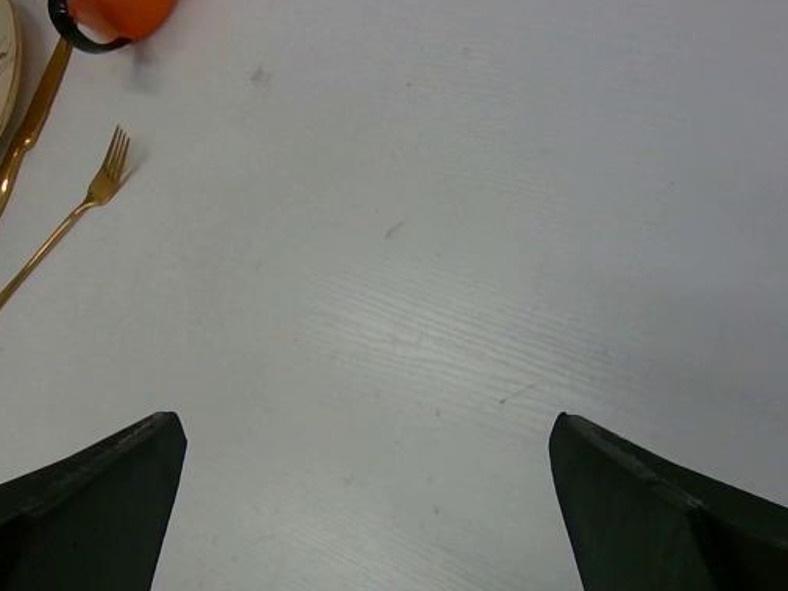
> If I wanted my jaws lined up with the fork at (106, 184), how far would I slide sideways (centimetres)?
18.8 centimetres left
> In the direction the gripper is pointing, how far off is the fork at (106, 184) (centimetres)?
29.3 centimetres
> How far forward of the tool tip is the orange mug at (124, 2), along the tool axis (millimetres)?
372 millimetres
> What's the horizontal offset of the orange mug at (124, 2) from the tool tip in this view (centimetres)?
16.9 centimetres left
